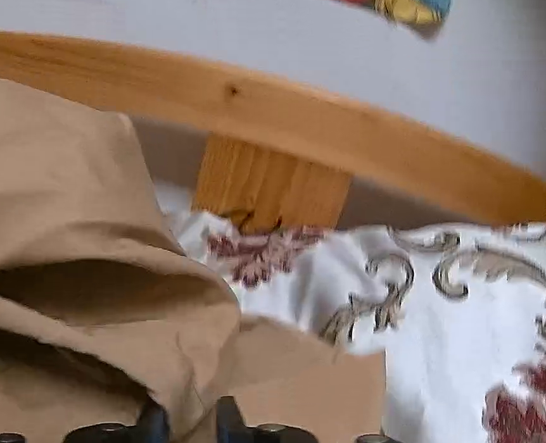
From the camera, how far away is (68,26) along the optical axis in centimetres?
56.7

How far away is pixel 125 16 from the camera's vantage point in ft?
1.860

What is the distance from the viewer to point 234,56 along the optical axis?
57.8 centimetres

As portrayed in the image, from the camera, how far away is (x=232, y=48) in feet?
1.890
